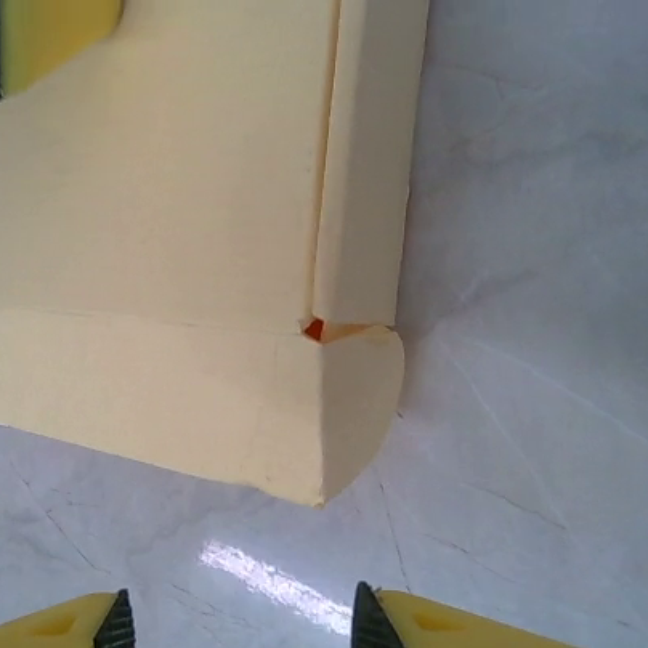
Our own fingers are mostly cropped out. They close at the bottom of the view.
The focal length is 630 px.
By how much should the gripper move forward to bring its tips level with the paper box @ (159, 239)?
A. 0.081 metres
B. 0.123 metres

A

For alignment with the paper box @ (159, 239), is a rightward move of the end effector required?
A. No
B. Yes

A

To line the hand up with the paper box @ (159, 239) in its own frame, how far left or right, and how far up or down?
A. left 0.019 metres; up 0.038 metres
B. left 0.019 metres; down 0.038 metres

A

